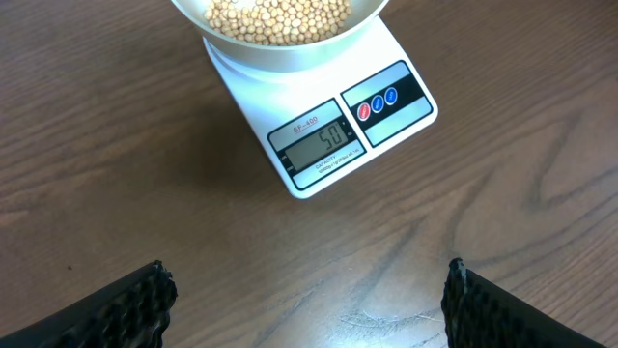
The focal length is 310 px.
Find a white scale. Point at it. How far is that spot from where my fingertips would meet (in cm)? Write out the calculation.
Where the fingertips would meet: pixel (308, 285), depth ≈ 9.5 cm
White scale: pixel (331, 112), depth ≈ 27.1 cm
Forward = object depth - fingertip depth = 27.1 - 9.5 = 17.6 cm
Right of the fingertips ≈ 1.8 cm
Down from the fingertips ≈ -8.7 cm
Total distance = √(forward² + right² + down²) = √(17.6² + 1.8² + (-8.7)²) = 19.7 cm
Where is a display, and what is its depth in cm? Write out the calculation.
Position in the image: (329, 138)
Edges: (290, 161), (342, 130)
Size in the image = √((342 - 290)² + (161 - 130)²) = 61 px
Physical size ≈ 5.2 cm
Depth = focal length · physical size / size in the image = 310 · 5.2 / 61 = 26.4 cm
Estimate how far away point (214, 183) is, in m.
0.275
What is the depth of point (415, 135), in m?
0.293
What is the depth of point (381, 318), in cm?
26.1
